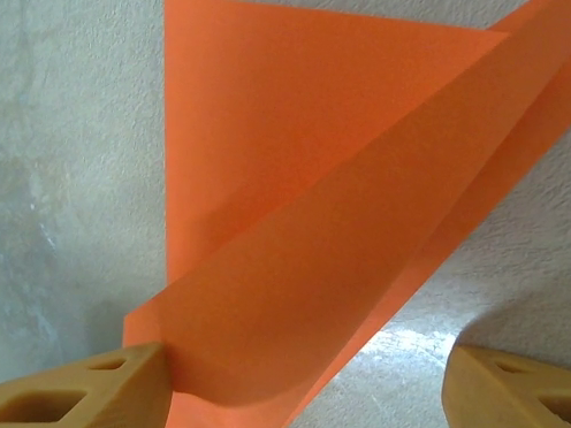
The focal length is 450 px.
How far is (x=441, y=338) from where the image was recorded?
90 millimetres

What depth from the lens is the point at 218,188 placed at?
10.2cm

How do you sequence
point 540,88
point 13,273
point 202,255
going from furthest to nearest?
point 13,273
point 202,255
point 540,88

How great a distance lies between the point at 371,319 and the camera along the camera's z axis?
0.09m

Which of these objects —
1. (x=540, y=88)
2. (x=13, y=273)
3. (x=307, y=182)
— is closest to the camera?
(x=540, y=88)

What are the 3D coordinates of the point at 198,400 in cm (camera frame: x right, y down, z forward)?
(-1.9, 4.2, 10.3)

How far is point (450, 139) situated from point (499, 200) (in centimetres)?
1.4

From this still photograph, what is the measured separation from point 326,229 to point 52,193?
4.05 inches

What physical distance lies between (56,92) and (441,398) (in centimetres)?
12.7

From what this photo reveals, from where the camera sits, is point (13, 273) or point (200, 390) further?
point (13, 273)

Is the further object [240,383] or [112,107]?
[112,107]

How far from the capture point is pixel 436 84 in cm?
7.2

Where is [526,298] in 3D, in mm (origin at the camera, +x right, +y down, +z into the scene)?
(43, 15, 79)

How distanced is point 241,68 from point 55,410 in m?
0.07

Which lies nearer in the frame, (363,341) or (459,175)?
(459,175)

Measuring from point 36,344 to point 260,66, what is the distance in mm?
162

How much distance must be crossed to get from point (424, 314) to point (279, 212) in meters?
0.04

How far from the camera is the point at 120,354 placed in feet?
0.29

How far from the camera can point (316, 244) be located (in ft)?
0.28

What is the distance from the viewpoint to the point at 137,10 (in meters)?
0.10

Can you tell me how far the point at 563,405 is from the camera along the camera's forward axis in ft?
0.23

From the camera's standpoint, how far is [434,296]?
0.289 feet

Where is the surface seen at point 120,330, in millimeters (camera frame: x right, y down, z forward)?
(-54, 38, 152)
